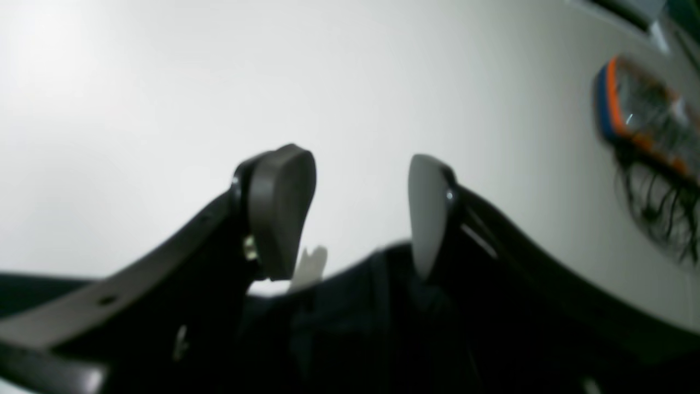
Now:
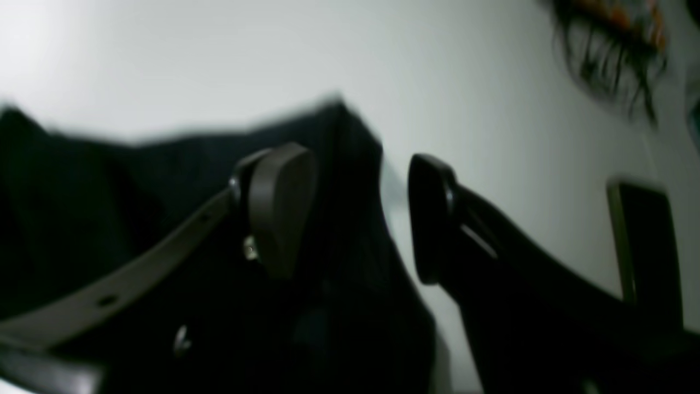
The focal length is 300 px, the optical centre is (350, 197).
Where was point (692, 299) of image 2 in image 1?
out of view
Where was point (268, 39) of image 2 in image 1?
[359, 175]
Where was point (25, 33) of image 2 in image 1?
[149, 167]
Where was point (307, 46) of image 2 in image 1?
[393, 182]
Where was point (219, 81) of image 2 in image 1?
[314, 219]
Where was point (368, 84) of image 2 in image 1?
hidden
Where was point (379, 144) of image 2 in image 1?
hidden
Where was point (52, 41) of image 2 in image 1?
[172, 177]
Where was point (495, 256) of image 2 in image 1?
on the gripper
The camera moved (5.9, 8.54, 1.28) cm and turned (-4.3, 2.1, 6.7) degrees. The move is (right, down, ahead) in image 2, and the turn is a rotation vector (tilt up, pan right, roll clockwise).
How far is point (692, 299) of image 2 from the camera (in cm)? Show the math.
Same point in image 1: out of view, so can't triangulate
Depth by eye ~ 28.2 cm
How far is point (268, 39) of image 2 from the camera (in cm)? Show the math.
Same point in image 1: (359, 175)
Lens distortion: small
Without the rotation = (359, 175) rotated by (4.3, -2.1, -6.7) degrees = (344, 152)
Shift in y = 152 - 39 = 113 px
Pixels from centre = 152 - 197 = -45 px
Depth = (focal length * move down - pixels from centre * move ahead) / shift = (300 * 8.54 - (-45) * 1.28) / 113 = (2562 - (-57.6)) / 113 = 2619.6 / 113 = 23.2 cm
